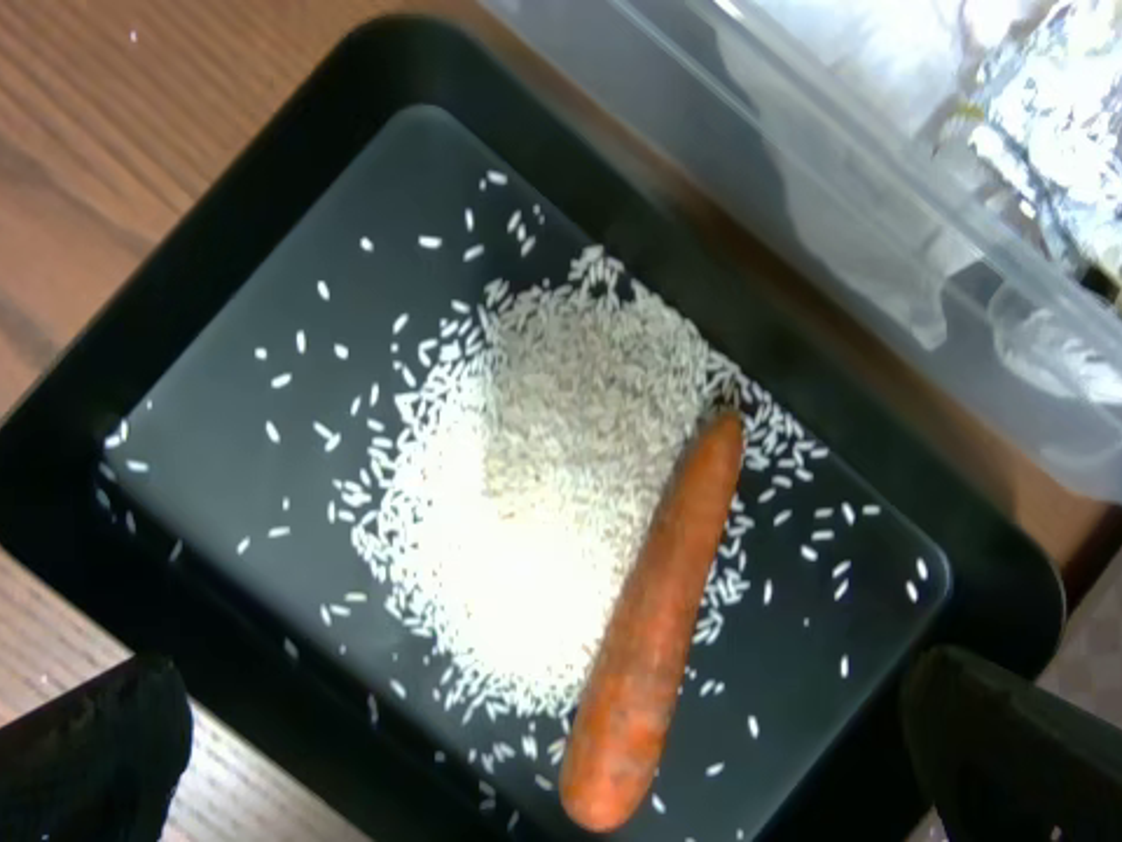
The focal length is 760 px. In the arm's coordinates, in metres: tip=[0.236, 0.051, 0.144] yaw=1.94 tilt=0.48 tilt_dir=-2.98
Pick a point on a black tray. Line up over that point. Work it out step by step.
Black tray: at (407, 90)
Going straight down, the gripper lands at: (488, 530)
Offset right in the image: about -0.028 m
Offset up in the image: about 0.138 m
Image right, in the arm's axes = (cos(yaw), sin(yaw)) = (cos(1.94), sin(1.94)) = (-0.361, 0.933)
Image up, in the arm's axes = (-sin(yaw), cos(yaw)) = (-0.933, -0.361)
Move = offset right * image right + offset up * image up = -0.028 * (-0.361, 0.933) + 0.138 * (-0.933, -0.361) = (-0.119, -0.076) m
New position = tip + move = (0.236, 0.051) + (-0.119, -0.076) = (0.117, -0.025) m
Distance to move = sqrt((-0.119)^2 + (-0.076)^2) = 0.141 m
Lined up before the move (within 0.02 m)? 0.141 >= 0.02, so no
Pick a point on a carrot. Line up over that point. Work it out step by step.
Carrot: at (615, 744)
Going straight down, the gripper lands at: (488, 530)
Offset right in the image: about 0.037 m
Offset up in the image: about -0.060 m
Image right, in the arm's axes = (cos(yaw), sin(yaw)) = (cos(1.94), sin(1.94)) = (-0.361, 0.933)
Image up, in the arm's axes = (-sin(yaw), cos(yaw)) = (-0.933, -0.361)
Move = offset right * image right + offset up * image up = 0.037 * (-0.361, 0.933) + (-0.060) * (-0.933, -0.361) = (0.043, 0.056) m
New position = tip + move = (0.236, 0.051) + (0.043, 0.056) = (0.279, 0.107) m
Distance to move = sqrt(0.043^2 + 0.056^2) = 0.071 m
Lined up before the move (within 0.02 m)? 0.071 >= 0.02, so no
